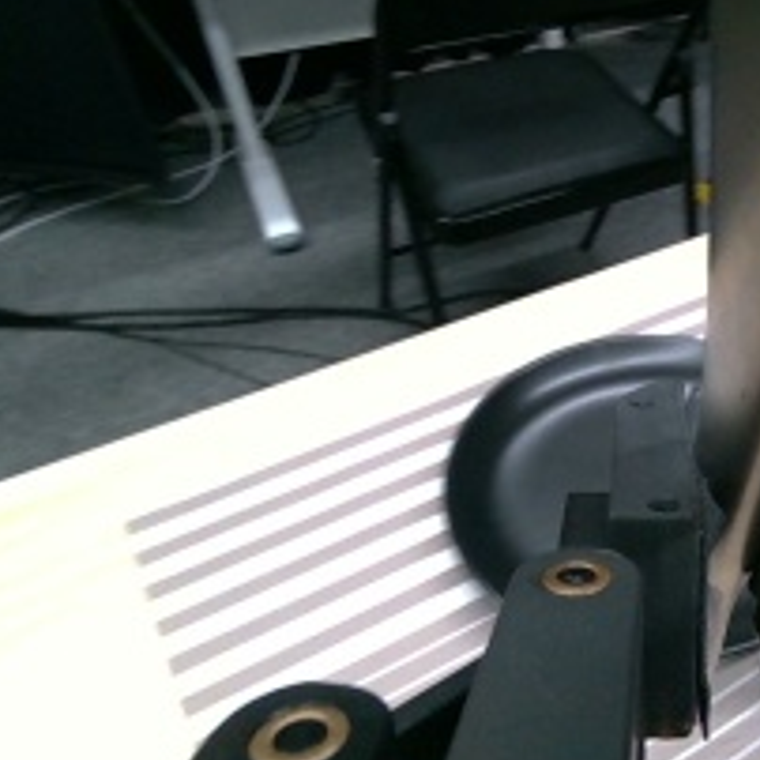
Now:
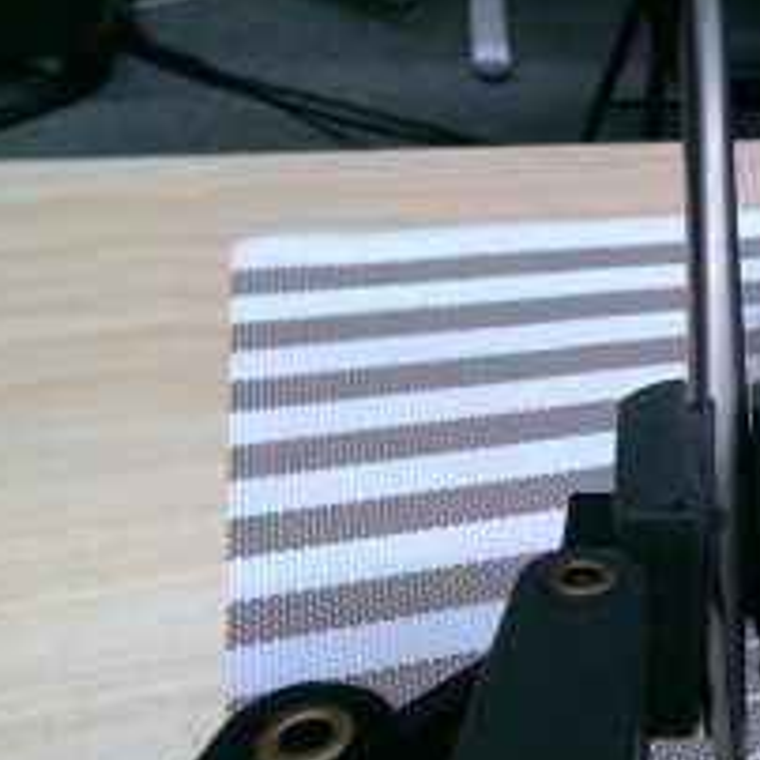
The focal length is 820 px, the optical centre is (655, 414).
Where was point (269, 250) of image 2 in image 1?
[144, 501]
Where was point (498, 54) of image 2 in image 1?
[288, 227]
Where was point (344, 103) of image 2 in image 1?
[158, 310]
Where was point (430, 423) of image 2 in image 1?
[268, 571]
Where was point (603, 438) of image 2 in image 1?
[370, 548]
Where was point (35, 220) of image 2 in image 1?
out of view
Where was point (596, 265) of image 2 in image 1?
[350, 446]
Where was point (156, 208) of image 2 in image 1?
[64, 497]
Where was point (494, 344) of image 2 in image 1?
[297, 514]
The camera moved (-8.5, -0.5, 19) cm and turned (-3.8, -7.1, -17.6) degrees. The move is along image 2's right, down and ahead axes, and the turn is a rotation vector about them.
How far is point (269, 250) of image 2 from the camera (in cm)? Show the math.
Match in image 1: (144, 501)
Lens distortion: small
Without the rotation = (144, 501) rotated by (3.8, 7.1, 17.6) degrees = (280, 310)
Parallax in y = 310 − 250 = 60 px
Pixels from centre = 310 − 414 = -104 px
Depth = (focal length × move down − pixels from centre × move ahead) ÷ parallax = (820 × (-0.5) − (-104) × 19) ÷ 60 = (-410 − (-1976)) ÷ 60 = 1566 ÷ 60 = 26.1 cm
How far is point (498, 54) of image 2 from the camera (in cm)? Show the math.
Match in image 1: (288, 227)
Lens distortion: small
Without the rotation = (288, 227) rotated by (3.8, 7.1, 17.6) degrees = (475, 93)
Parallax in y = 93 − 54 = 39 px
Pixels from centre = 93 − 414 = -321 px
Depth = (focal length × move down − pixels from centre × move ahead) ÷ parallax = (820 × (-0.5) − (-321) × 19) ÷ 39 = (-410 − (-6099)) ÷ 39 = 5689 ÷ 39 = 145.9 cm
